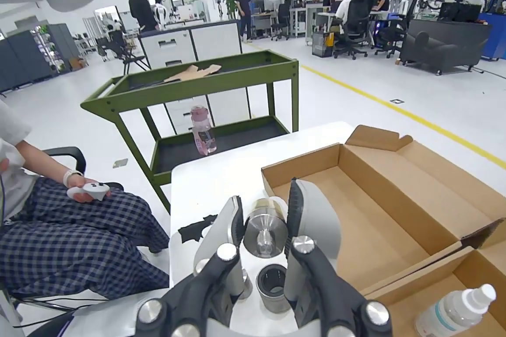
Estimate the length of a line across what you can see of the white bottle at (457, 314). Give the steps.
True size ~ 4.0 cm
Edge pixels: (447, 294), (465, 330)
Size in pixels = sqrt((465 - 447)**2 + (330 - 294)**2) = 40 px
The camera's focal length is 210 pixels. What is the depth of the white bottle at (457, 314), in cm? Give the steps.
Distance = focal length * true size / size in pixels = 210 * 4.0 / 40 = 21.0 cm
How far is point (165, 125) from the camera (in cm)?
237.6
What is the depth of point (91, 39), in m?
4.374
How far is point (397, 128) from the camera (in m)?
1.856
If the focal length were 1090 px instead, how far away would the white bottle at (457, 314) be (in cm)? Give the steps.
Distance = focal length * true size / size in pixels = 1090 * 4.0 / 40 = 109.0 cm
